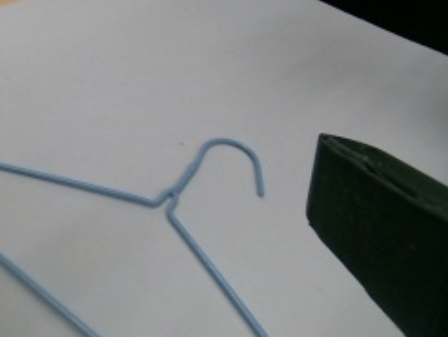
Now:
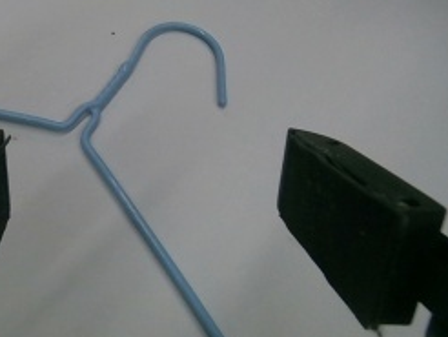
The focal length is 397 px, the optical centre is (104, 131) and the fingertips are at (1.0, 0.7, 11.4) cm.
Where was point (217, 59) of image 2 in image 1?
[255, 163]
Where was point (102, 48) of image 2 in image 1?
[175, 152]
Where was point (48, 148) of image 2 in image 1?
[144, 217]
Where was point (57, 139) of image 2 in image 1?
[150, 211]
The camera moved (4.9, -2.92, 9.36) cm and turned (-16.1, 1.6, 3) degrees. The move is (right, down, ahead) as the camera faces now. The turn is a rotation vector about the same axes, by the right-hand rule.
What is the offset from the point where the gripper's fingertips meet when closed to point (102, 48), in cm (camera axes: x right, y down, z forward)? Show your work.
In image 1: (175, 152)
Lens distortion: small
Without the rotation = (175, 152) rotated by (16.1, -1.6, -3) degrees = (163, 35)
Shift in x = 163 − 102 = 61 px
Pixels from centre = 163 − 104 = 59 px
Depth = (focal length × move right − pixels from centre × move ahead) ÷ shift = (397 × 4.9 − 59 × 9.36) ÷ 61 = (1945.3 − 552.24) ÷ 61 = 1393.06 ÷ 61 = 22.8 cm
Right of the camera = (x − centre x) × depth ÷ focal length = (102 − 104) × 22.8 ÷ 397 = -0.1 cm
Down from the camera = (y − centre y) × depth ÷ focal length = (48 − 131) × 22.8 ÷ 397 = -4.8 cm
Offset = (right, down, depth) − fingertips = (-0.1, -4.8, 22.8) − (1.0, 0.7, 11.4) = (-1.1, -5.5, 11.4) cm
Between the fingers? no
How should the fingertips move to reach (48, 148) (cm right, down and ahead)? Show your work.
In image 1: (144, 217)
Lens distortion: small
Without the rotation = (144, 217) rotated by (16.1, -1.6, -3) degrees = (134, 102)
Shift in x = 134 − 48 = 86 px
Pixels from centre = 134 − 104 = 30 px
Depth = (focal length × move right − pixels from centre × move ahead) ÷ shift = (397 × 4.9 − 30 × 9.36) ÷ 86 = (1945.3 − 280.8) ÷ 86 = 1664.5 ÷ 86 = 19.4 cm
Right of the camera = (x − centre x) × depth ÷ focal length = (48 − 104) × 19.4 ÷ 397 = -2.7 cm
Down from the camera = (y − centre y) × depth ÷ focal length = (148 − 131) × 19.4 ÷ 397 = 0.8 cm
Offset = (right, down, depth) − fingertips = (-2.7, 0.8, 19.4) − (1.0, 0.7, 11.4) = (-3.7, 0.1, 8.0) cm
Between the fingers? no
